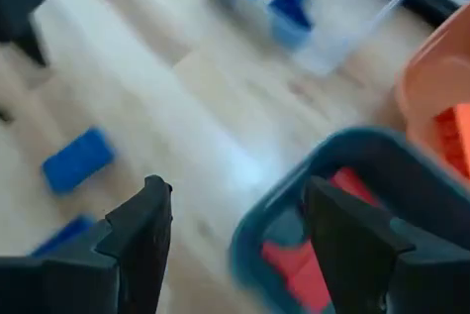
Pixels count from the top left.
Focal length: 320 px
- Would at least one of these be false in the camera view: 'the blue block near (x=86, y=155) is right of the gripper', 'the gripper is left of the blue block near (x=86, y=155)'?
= yes
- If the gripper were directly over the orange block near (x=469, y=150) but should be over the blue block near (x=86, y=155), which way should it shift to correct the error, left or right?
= left
